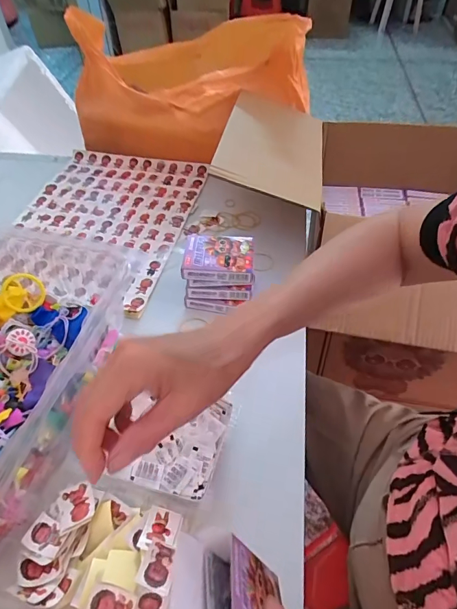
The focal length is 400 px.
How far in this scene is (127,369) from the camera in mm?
246

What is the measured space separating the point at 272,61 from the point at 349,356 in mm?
646

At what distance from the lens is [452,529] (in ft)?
0.987

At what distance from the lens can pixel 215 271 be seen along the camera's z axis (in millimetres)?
516

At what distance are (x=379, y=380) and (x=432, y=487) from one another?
549 mm

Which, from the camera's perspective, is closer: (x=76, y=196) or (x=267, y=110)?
(x=76, y=196)

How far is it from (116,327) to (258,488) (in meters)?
0.302

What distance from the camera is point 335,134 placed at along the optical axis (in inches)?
35.44

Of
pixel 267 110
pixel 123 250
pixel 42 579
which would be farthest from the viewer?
pixel 267 110

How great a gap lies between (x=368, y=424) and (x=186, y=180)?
0.578m

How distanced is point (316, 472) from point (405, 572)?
26.1 centimetres

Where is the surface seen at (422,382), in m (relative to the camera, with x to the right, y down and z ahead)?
(0.404, 0.162, 0.833)

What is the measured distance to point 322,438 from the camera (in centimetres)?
59.2

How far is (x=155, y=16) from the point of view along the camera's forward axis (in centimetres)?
218.6

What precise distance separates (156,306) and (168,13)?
7.613 feet

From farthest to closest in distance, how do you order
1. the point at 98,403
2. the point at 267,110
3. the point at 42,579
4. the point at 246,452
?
the point at 267,110 → the point at 246,452 → the point at 42,579 → the point at 98,403

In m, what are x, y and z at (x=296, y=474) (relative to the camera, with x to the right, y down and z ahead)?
(0.099, 0.246, 0.577)

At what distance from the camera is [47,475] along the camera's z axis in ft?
1.351

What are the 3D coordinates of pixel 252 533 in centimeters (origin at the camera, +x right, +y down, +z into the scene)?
(3.3, 31.0, 54.1)

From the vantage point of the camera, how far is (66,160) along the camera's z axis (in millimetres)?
880

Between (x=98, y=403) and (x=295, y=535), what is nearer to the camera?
(x=98, y=403)

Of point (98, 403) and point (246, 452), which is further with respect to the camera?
point (246, 452)

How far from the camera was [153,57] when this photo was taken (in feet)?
2.818
